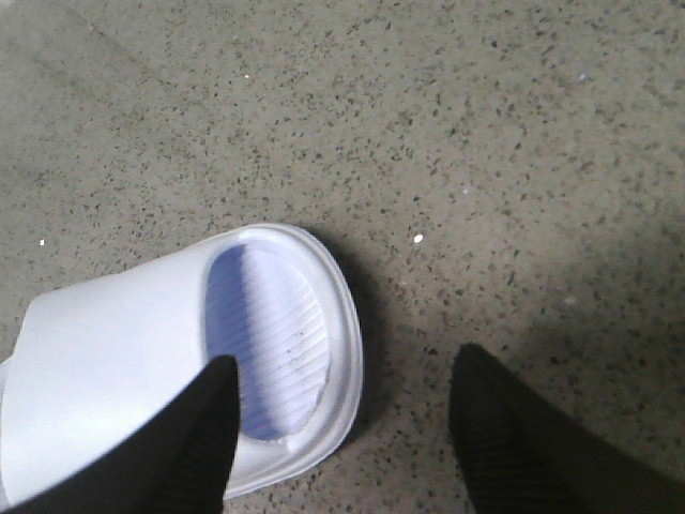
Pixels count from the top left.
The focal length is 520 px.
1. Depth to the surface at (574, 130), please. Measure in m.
~0.175 metres
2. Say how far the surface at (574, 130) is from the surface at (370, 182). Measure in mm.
~76 millimetres
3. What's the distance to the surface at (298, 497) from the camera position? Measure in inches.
~7.2 inches
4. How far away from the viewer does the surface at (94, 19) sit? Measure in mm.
~393 millimetres
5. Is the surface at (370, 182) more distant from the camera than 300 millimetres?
nope
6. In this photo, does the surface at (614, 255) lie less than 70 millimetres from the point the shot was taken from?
nope
